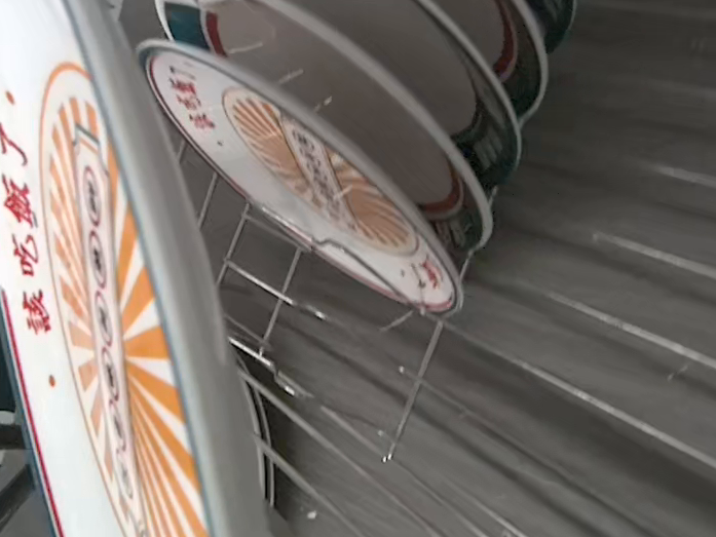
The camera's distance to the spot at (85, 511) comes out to 18 centimetres.
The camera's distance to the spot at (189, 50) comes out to 25 centimetres.
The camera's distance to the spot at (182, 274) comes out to 7 centimetres.
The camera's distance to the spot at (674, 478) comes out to 30 centimetres.
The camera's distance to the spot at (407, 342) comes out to 39 centimetres.
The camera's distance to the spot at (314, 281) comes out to 44 centimetres.
